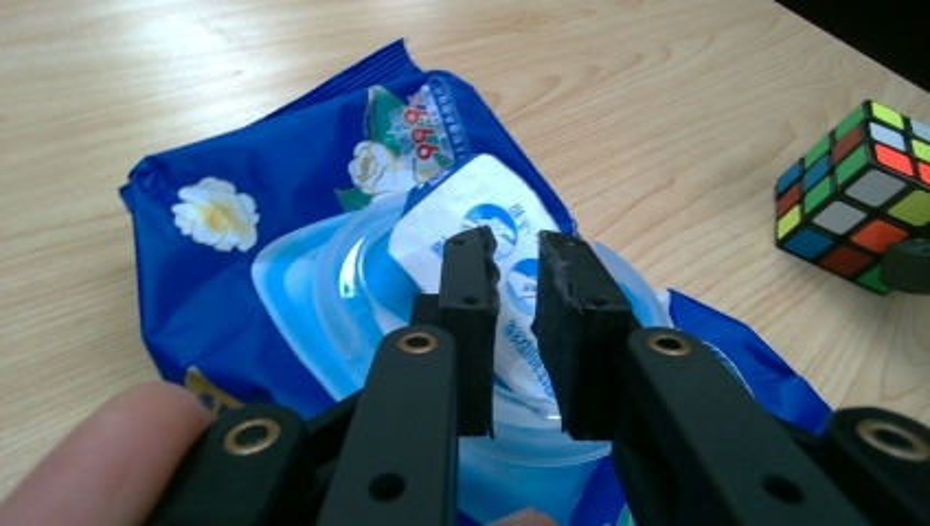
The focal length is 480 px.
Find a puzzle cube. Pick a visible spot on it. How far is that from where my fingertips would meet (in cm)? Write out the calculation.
Where the fingertips would meet: pixel (506, 271), depth ≈ 11.2 cm
Puzzle cube: pixel (849, 198), depth ≈ 20.4 cm
Forward = object depth - fingertip depth = 20.4 - 11.2 = 9.2 cm
Right of the fingertips ≈ 15.7 cm
Down from the fingertips ≈ -3.0 cm
Straight-line distance = √(forward² + right² + down²) = √(9.2² + 15.7² + (-3.0)²) = 18.4 cm
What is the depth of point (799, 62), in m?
0.382
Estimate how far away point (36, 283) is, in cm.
14.8
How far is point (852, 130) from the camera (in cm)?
21.9
